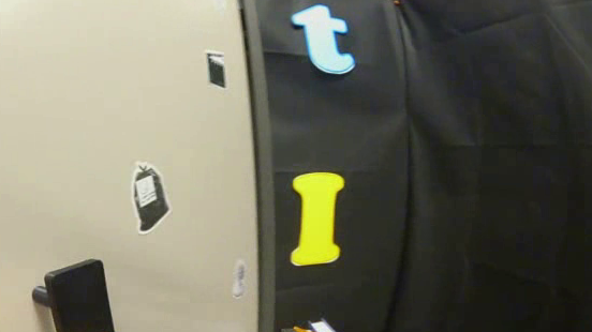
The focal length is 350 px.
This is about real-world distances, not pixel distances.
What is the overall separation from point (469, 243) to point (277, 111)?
72.0 cm

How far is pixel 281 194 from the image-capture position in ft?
3.168

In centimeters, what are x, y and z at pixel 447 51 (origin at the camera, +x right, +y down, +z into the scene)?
(50.7, -41.0, 100.1)

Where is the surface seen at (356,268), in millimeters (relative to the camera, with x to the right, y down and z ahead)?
(206, 361, 1066)

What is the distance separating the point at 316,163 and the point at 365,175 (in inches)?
6.63

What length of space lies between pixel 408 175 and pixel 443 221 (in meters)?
0.207

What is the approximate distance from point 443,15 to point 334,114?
552 millimetres

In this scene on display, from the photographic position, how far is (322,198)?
1012 millimetres

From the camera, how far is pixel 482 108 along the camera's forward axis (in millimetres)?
917

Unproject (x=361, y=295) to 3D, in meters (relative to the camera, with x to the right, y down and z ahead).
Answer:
(0.239, 0.474, 1.081)

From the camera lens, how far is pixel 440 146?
3.472 ft

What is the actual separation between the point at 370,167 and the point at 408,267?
40.3cm

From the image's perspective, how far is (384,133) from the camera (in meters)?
1.094

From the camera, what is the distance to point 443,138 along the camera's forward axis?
3.430 feet

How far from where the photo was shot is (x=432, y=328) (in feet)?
3.301

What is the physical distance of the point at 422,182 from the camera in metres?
1.103

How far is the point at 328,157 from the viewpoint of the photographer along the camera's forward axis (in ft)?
3.342

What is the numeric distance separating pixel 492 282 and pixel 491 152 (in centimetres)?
40.8
